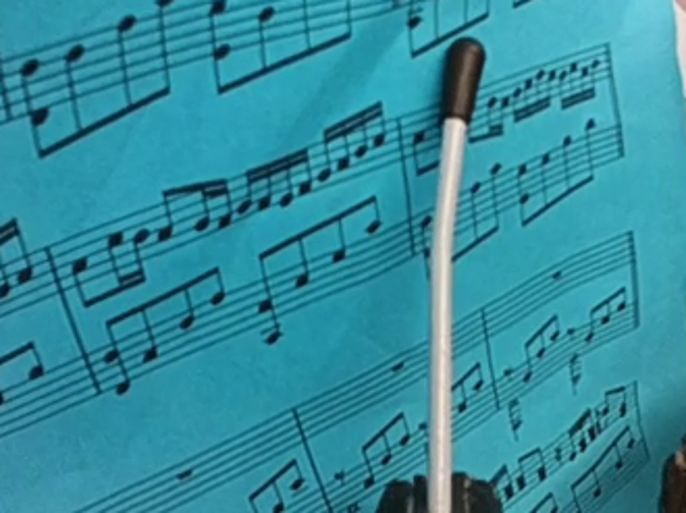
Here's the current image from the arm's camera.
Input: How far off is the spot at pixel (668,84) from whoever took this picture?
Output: Relative to the camera, the spot at pixel (668,84) sits at a depth of 134mm.
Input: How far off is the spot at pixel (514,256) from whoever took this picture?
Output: Relative to the camera, the spot at pixel (514,256) sits at a depth of 128mm.
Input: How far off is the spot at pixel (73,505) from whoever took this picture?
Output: Relative to the camera, the spot at pixel (73,505) sits at a depth of 100mm.
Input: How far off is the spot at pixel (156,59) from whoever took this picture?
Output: Relative to the camera, the spot at pixel (156,59) sits at a depth of 82mm.
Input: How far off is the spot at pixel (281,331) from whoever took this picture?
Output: Relative to the camera, the spot at pixel (281,331) sits at a depth of 104mm.
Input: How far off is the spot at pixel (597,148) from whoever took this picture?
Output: Relative to the camera, the spot at pixel (597,148) sits at a depth of 130mm.
